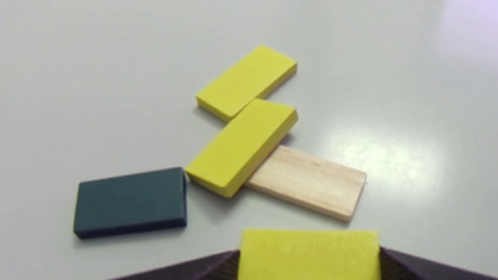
Prompt: Tell me how long the wooden brick at column 308, row 182 is, end to end. (in inches) Digits only.
Response: 1.4

Prompt: Please tell me the depth of the green brick at column 130, row 203 as seen from the camera. (in inches) Digits only.
Response: 4.9

Prompt: So how far away from us is the wooden brick at column 308, row 182 in this picture? (in inches) Digits only.
Response: 5.2

Prompt: Estimate depth: the yellow brick at column 307, row 264. (in inches) Digits only.
Response: 5.6

